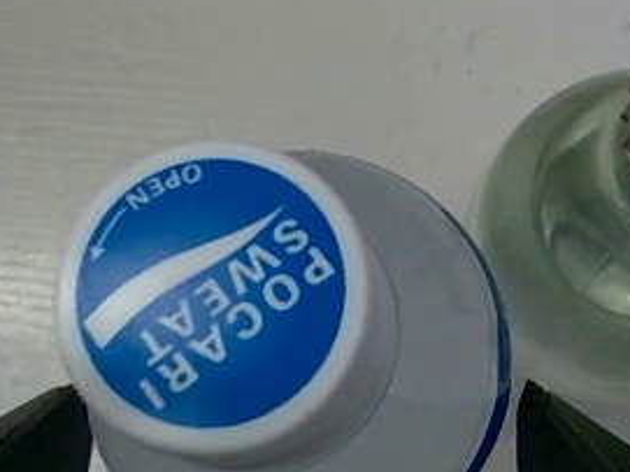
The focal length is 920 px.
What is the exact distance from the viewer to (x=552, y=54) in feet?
0.99

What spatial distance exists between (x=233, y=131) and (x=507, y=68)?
0.303 ft

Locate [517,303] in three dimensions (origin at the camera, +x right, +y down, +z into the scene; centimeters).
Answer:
(3.9, 1.3, 17.8)

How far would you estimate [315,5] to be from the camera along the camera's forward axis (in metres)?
0.32

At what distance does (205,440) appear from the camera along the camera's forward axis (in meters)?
0.08

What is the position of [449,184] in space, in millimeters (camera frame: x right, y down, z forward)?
(43, -16, 295)

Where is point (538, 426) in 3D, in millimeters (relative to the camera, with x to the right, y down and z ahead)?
(33, 28, 133)

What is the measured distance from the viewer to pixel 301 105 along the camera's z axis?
1.010 feet

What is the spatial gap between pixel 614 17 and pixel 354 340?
0.830 ft

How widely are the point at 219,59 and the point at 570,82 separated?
0.12 metres

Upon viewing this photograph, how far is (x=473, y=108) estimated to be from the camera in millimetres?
300

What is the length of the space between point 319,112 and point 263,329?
0.23m

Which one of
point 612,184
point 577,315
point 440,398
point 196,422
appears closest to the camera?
point 196,422

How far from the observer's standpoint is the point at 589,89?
6.62 inches

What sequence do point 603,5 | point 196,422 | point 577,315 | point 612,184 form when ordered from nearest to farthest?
point 196,422, point 612,184, point 577,315, point 603,5

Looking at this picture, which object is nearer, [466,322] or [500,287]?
[466,322]

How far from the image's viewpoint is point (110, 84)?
319 mm

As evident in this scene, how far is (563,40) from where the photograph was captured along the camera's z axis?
0.989 ft

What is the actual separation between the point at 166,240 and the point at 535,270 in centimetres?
10.0

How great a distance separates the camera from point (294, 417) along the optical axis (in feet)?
0.26

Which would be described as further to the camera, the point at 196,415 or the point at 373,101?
the point at 373,101

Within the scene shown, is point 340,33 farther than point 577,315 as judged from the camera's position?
Yes

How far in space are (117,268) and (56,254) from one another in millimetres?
232
